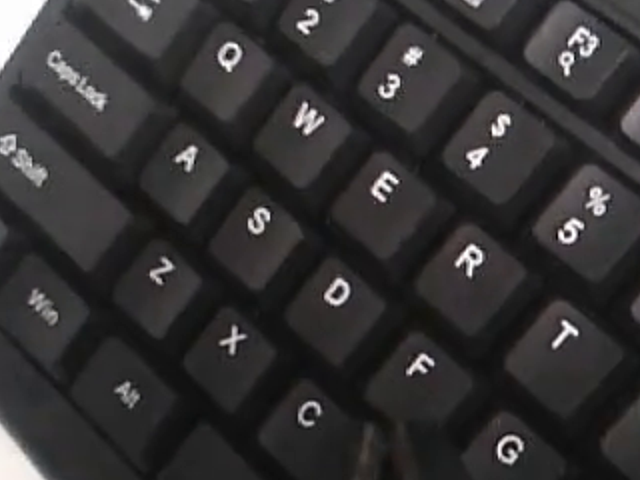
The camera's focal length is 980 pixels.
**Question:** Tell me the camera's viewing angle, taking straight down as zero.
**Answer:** 22 degrees.

